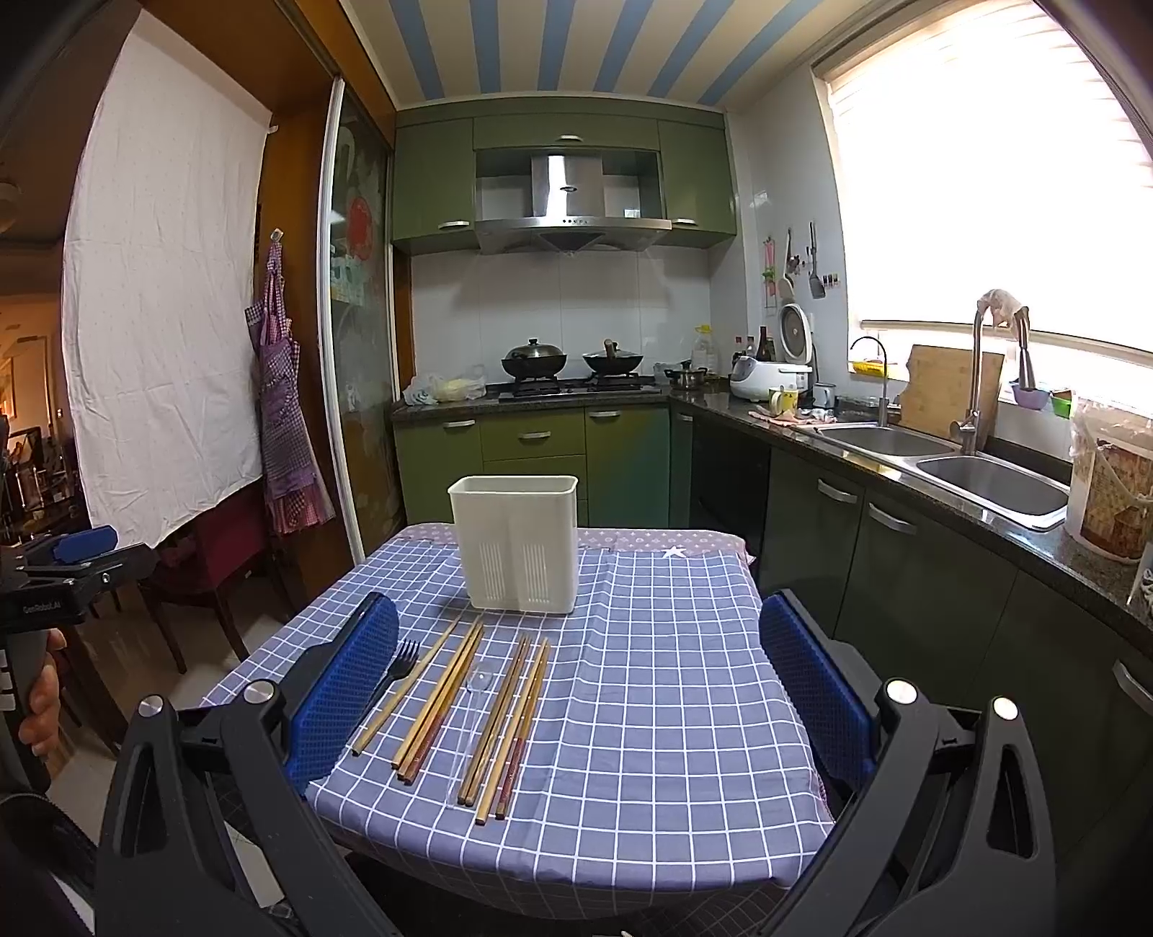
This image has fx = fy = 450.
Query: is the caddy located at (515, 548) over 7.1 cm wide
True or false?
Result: true
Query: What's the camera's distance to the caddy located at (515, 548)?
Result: The depth of the caddy located at (515, 548) is 0.503 m.
